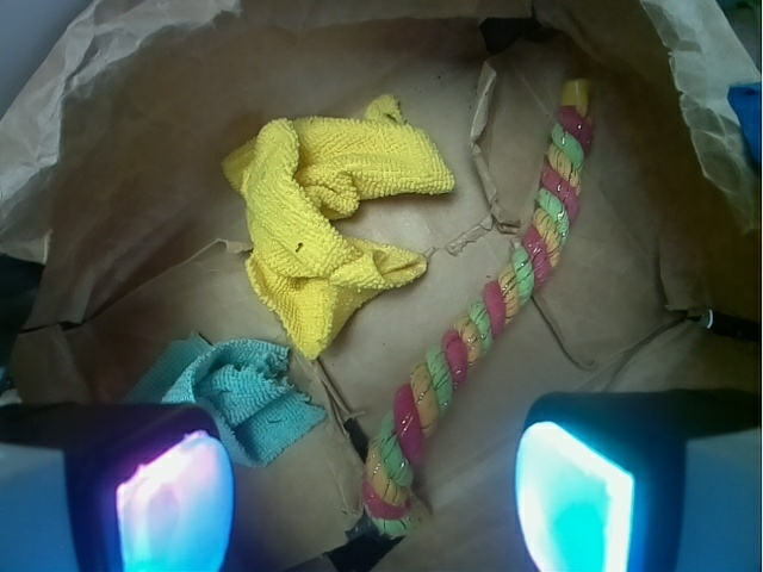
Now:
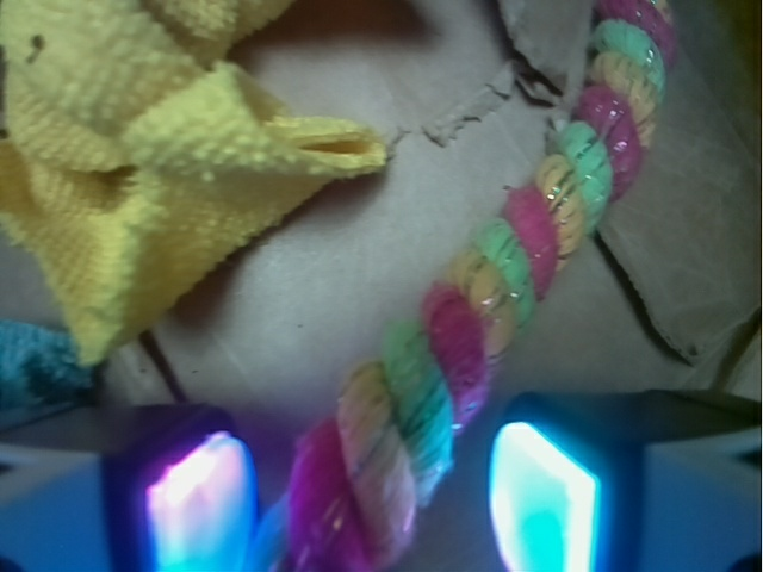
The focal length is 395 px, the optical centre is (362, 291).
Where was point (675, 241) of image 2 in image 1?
[582, 303]
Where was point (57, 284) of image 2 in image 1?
[288, 326]
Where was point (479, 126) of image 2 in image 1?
[474, 245]
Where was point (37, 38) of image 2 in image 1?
[300, 243]
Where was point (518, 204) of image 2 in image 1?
[488, 292]
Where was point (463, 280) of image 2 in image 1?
[460, 330]
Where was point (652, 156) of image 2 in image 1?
[571, 257]
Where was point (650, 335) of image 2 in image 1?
[566, 353]
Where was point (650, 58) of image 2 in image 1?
[560, 217]
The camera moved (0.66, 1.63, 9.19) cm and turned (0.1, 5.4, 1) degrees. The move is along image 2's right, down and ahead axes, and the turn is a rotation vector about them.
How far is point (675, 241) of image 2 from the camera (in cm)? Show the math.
Match in image 1: (582, 303)
Lens distortion: too large to triangulate
Estimated depth ≈ 9.0 cm
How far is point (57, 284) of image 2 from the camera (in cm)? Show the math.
Match in image 1: (288, 326)
Lens distortion: too large to triangulate
Estimated depth ≈ 6.2 cm
